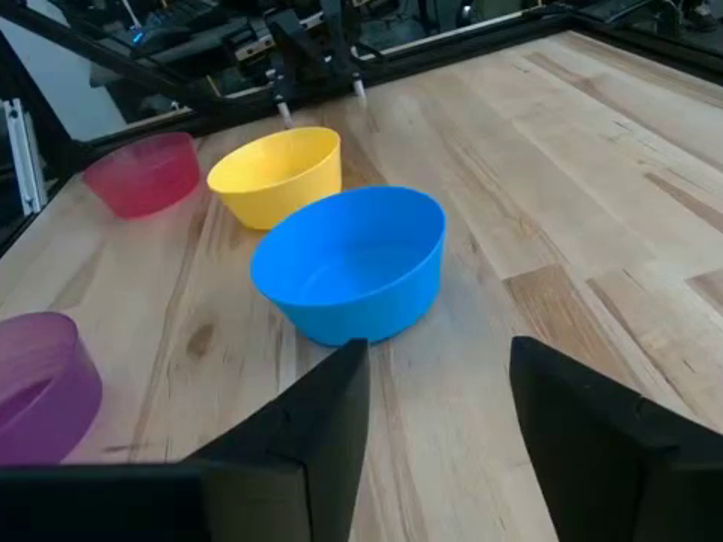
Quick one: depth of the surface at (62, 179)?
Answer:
69.5 cm.
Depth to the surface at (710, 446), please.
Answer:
5.7 cm.
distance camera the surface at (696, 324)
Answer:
23.3 cm.
